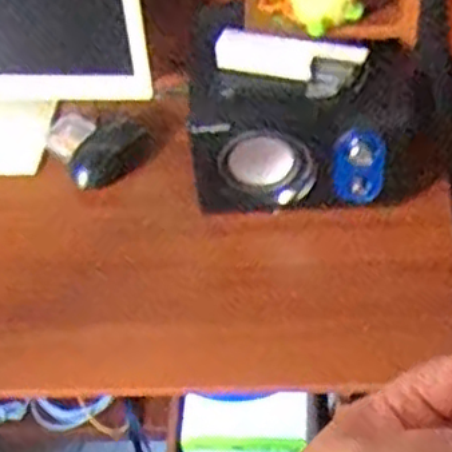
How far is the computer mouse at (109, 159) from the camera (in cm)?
104.5
